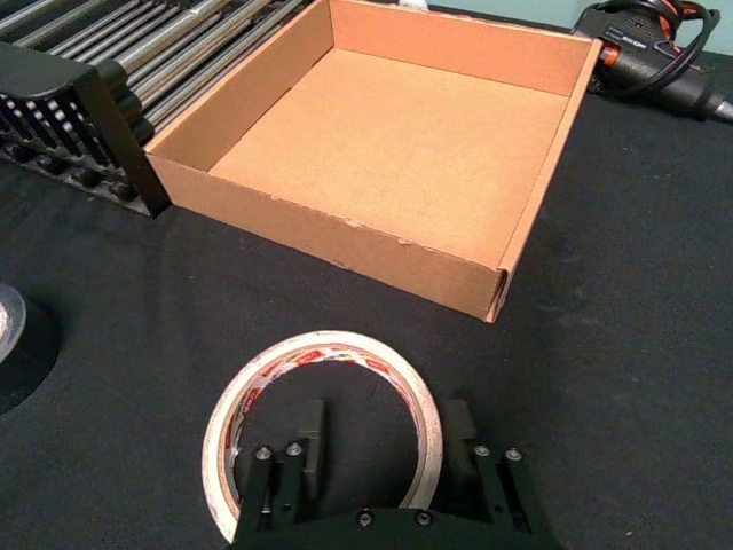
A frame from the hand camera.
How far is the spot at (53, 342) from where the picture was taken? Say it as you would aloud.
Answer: twenty-one centimetres
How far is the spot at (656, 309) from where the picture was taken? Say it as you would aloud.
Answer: twenty-one centimetres
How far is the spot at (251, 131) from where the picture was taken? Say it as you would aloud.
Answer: thirty centimetres
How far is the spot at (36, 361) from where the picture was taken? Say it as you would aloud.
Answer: twenty centimetres
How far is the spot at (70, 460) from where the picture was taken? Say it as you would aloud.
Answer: eighteen centimetres
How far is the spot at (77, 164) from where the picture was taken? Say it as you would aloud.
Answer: twenty-seven centimetres
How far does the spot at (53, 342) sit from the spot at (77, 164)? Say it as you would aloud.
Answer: twelve centimetres
